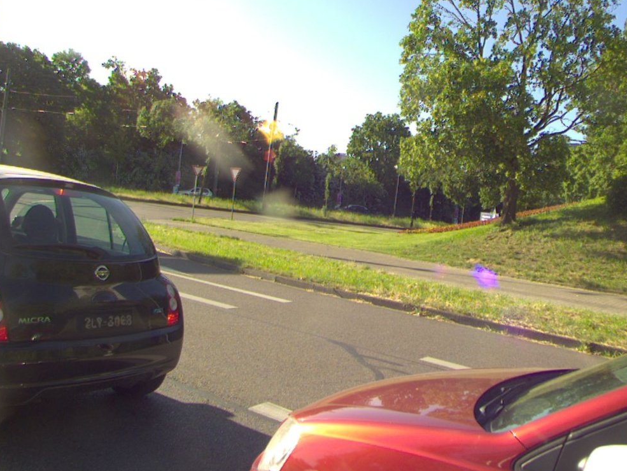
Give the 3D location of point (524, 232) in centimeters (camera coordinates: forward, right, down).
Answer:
(2252, 773, -9)

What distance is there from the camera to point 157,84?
79.0m

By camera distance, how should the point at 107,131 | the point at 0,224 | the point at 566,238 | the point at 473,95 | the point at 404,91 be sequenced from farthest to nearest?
the point at 107,131 → the point at 404,91 → the point at 566,238 → the point at 473,95 → the point at 0,224

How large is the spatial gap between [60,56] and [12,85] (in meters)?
12.2

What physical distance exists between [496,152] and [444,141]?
3.01 meters

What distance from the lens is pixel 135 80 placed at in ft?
253

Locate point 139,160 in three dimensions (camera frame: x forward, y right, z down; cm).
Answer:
(7513, -2038, -856)

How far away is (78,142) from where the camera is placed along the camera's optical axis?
240 feet

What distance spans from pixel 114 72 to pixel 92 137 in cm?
804

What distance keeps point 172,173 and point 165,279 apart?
2926 inches

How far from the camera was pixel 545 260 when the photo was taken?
19.3 metres

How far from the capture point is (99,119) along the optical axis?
7393 centimetres

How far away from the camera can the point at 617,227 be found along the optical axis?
67.5 feet

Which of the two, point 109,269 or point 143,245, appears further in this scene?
point 143,245

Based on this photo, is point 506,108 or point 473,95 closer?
point 473,95

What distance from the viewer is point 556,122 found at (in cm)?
2435

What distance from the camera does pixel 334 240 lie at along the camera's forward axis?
95.5ft

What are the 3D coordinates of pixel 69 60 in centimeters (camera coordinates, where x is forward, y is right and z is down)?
(7400, -2804, -1943)

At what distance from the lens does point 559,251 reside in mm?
19659

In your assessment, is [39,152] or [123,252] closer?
[123,252]

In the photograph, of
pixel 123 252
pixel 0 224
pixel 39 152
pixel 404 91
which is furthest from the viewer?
pixel 39 152

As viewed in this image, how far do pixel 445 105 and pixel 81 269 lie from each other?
17.4 metres

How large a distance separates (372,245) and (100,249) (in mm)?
22784
